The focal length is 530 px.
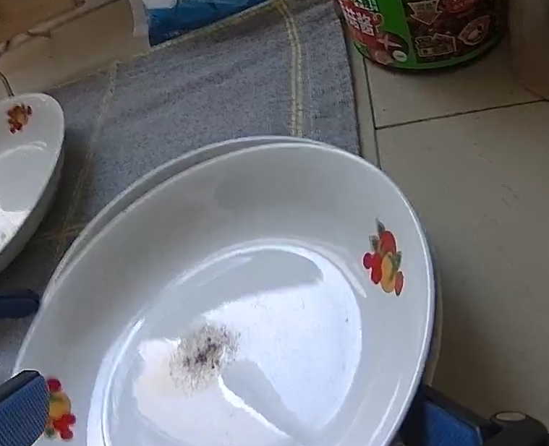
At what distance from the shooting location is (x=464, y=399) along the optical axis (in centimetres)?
18.0

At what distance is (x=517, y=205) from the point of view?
216 millimetres

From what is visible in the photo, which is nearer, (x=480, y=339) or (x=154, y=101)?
(x=480, y=339)

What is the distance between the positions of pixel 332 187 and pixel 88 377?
0.114m

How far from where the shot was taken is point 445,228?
22.3cm

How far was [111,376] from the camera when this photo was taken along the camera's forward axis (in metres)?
0.188

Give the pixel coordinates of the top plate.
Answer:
[241, 339]

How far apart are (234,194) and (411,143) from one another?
10.4 centimetres

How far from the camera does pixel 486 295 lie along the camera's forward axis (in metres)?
0.200

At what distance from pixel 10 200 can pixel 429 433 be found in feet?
1.067

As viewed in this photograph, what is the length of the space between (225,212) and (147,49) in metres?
0.245

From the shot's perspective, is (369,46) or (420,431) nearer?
(420,431)

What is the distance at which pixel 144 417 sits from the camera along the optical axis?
173 mm

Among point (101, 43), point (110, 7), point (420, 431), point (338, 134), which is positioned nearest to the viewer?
point (420, 431)

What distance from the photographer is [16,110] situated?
1.198 ft

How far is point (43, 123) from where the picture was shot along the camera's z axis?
1.148 feet

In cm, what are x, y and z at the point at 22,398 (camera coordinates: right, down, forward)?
(-5.7, 4.0, 10.8)

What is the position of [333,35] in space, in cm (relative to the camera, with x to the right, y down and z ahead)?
(3.8, -11.6, 31.7)
